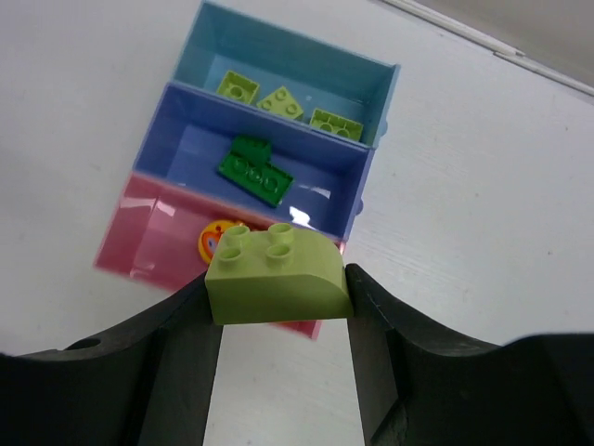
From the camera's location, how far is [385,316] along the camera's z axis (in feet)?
0.297

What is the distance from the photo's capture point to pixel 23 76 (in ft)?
1.113

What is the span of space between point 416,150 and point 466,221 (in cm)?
8.6

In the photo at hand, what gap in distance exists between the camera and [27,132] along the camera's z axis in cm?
33.3

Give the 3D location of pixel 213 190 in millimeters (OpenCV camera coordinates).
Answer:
(-78, -32, 338)

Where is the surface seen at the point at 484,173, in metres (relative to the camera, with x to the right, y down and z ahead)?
(0.186, -0.053, 0.367)

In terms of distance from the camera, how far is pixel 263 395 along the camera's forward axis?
323 mm

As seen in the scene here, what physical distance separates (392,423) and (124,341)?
5.9cm

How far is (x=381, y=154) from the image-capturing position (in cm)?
36.0

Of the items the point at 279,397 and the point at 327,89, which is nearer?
the point at 279,397

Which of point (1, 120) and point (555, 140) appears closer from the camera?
point (1, 120)

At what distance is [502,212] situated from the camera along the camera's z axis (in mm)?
363

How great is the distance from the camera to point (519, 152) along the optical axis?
14.69 inches

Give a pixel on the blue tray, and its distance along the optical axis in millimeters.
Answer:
(190, 149), 340 millimeters

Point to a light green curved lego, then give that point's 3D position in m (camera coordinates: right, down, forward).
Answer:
(277, 274), at (-0.007, 0.015, 0.115)

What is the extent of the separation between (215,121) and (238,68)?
0.071 metres

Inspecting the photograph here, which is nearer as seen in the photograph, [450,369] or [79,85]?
[450,369]

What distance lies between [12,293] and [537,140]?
522 mm

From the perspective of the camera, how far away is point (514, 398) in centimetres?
4.0

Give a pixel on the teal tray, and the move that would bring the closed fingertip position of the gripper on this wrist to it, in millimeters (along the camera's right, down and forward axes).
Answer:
(289, 50), offset (-3, -170, 167)
